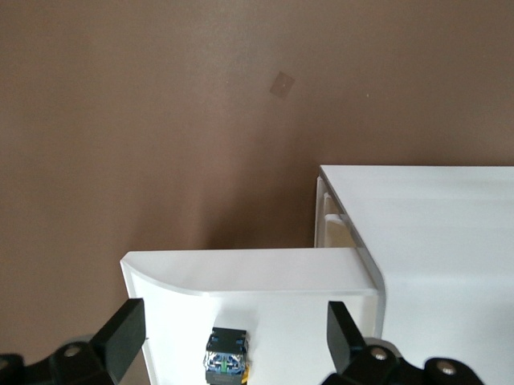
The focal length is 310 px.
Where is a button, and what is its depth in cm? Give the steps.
Pixel: (226, 356)
Endpoints: (205, 356), (246, 356)
Size in the image = 246 − 205 = 41 px
Physical size ≈ 3.7 cm
Distance from the camera = focal length × physical size / size in the image = 310 × 3.7 / 41 = 28.0 cm
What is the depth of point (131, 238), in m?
0.49
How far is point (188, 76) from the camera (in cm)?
41.1
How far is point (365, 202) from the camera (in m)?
0.30
